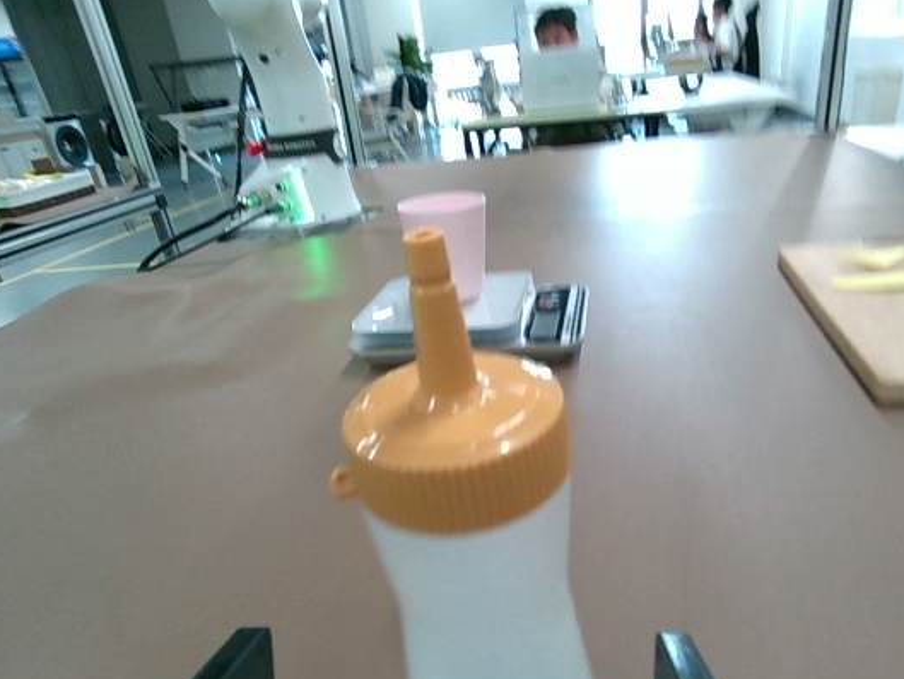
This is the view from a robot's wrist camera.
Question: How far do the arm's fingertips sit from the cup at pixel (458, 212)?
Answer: Roughly 43.3 cm

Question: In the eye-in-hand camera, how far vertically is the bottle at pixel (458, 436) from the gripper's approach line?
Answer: 5.6 cm up

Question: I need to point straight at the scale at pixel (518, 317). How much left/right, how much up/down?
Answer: 1.9 cm to the right, then 8.7 cm up

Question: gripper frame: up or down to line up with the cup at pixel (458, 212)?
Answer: Up

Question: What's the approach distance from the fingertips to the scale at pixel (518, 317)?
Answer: Roughly 40.5 cm

